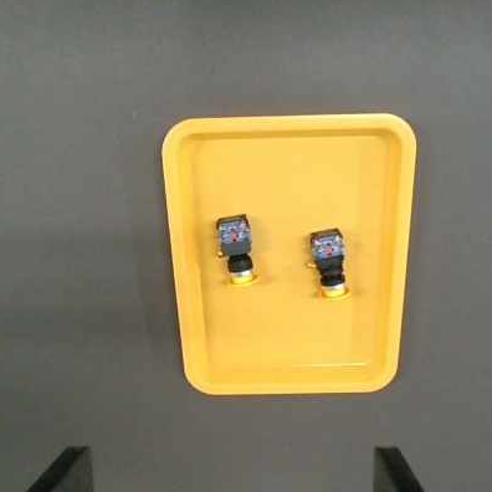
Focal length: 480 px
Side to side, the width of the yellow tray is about 26.7 cm.
